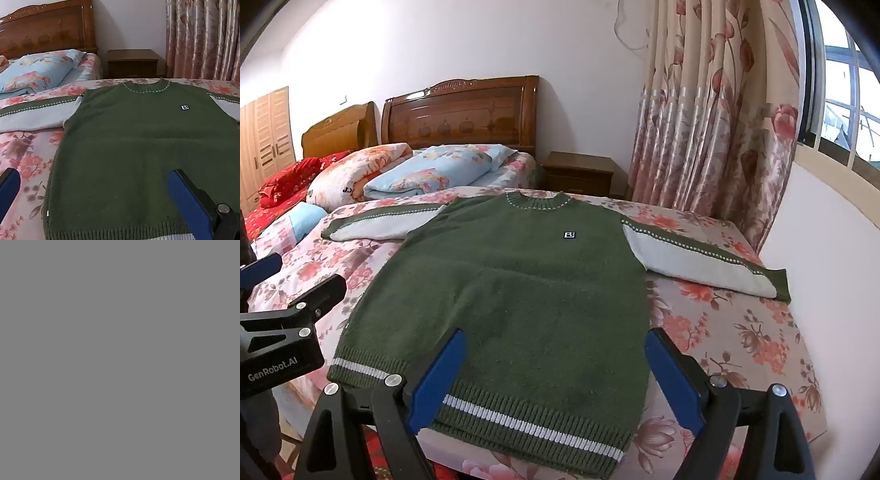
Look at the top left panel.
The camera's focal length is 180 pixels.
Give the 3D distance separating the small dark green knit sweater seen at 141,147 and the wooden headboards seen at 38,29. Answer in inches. 71.4 inches
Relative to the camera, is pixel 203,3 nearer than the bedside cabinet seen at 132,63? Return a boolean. true
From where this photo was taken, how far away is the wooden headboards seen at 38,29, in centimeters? 154.4 centimeters
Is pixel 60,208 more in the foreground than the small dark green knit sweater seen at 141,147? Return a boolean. true
